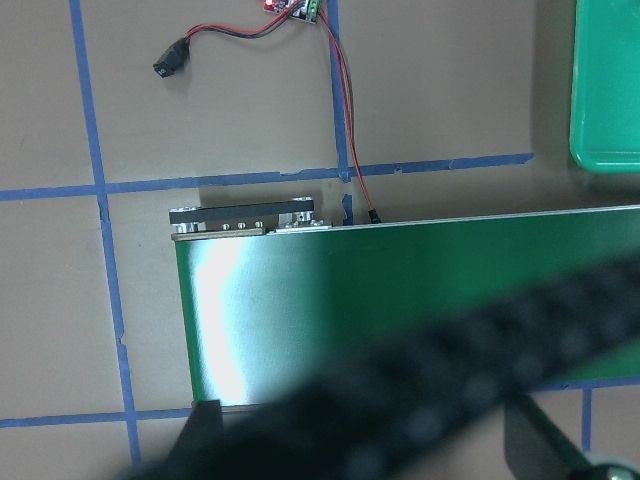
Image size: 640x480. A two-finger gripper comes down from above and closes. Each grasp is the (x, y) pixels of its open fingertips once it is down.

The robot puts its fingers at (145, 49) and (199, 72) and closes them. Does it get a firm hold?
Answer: Yes

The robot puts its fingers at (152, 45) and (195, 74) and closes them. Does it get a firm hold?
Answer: Yes

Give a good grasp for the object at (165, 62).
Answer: [[158, 47], [191, 70]]

